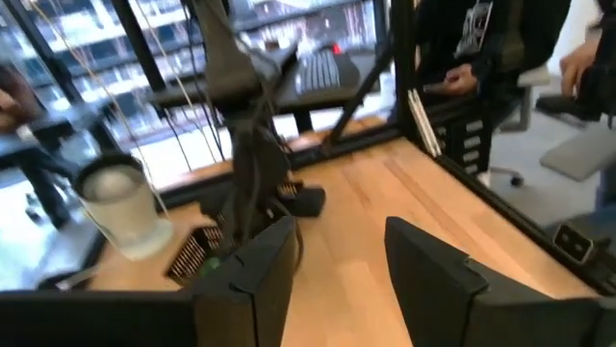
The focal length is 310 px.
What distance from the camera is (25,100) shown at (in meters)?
2.292

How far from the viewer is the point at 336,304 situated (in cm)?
43.5

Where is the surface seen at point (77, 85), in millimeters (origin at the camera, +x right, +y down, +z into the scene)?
(-2141, -836, 2826)

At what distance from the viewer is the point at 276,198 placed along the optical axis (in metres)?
0.469

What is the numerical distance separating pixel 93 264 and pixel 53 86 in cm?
306.2

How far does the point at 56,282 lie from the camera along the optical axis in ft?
1.796

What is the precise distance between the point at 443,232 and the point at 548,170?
1.678 m

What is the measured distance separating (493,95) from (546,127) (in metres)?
1.747

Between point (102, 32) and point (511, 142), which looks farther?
point (102, 32)

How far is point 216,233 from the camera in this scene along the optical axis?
566mm

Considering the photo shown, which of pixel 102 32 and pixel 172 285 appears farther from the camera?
pixel 102 32

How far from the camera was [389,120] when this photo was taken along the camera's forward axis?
824 millimetres

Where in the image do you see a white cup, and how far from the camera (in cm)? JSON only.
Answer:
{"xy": [121, 208], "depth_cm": 52.4}

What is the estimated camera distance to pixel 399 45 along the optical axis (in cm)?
64.7

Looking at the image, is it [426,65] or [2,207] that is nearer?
[426,65]

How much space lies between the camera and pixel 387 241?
0.339 feet

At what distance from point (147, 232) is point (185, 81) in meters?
0.663

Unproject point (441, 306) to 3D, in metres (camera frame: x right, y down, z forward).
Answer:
(0.029, 0.029, 0.069)
